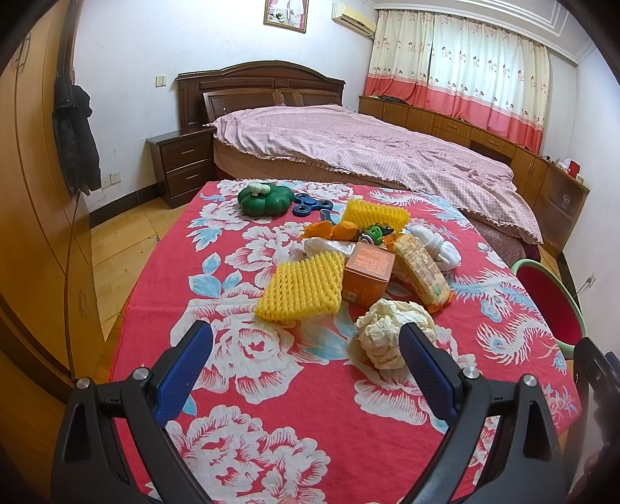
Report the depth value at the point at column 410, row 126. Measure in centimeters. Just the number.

260.8

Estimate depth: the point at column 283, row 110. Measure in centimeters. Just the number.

175.1

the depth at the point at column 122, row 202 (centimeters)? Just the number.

141.9

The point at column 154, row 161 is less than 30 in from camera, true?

No

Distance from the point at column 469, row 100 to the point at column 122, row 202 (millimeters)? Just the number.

3975

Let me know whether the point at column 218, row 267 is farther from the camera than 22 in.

No

